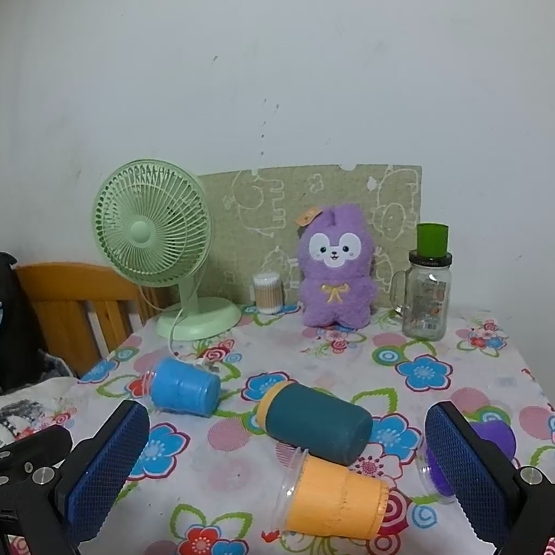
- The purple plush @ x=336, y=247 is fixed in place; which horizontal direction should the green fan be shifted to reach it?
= right
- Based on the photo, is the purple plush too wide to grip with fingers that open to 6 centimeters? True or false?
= true
